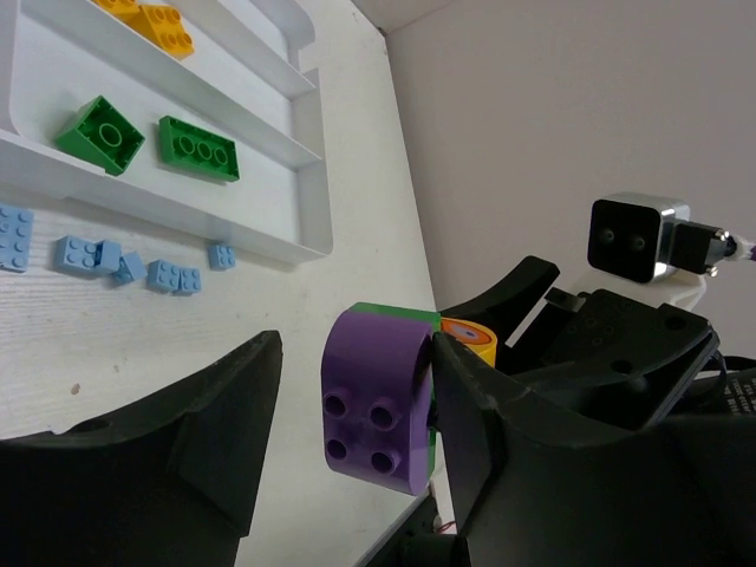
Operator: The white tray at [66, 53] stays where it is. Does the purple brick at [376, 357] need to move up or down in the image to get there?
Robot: Up
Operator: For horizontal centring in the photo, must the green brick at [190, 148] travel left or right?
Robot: Right
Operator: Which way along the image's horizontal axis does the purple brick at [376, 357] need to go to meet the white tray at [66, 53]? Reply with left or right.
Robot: Left
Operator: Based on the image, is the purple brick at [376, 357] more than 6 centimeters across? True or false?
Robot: False
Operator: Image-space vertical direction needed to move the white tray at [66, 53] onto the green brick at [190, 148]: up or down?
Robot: Down
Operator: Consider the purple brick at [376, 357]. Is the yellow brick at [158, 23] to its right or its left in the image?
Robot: Left
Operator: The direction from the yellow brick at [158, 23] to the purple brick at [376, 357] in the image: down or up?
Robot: Down
